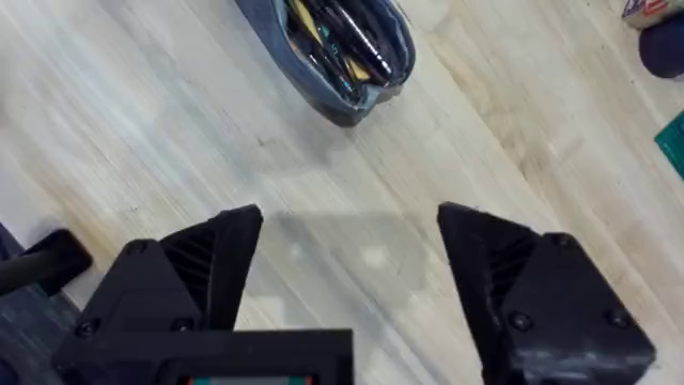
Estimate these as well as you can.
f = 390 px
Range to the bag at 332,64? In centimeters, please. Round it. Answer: 37cm
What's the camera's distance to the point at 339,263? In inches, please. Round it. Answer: 16in
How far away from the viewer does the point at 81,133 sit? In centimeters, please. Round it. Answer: 38cm
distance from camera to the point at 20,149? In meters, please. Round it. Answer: 0.37m
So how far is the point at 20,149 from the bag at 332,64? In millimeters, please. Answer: 307mm
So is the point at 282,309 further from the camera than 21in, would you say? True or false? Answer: false
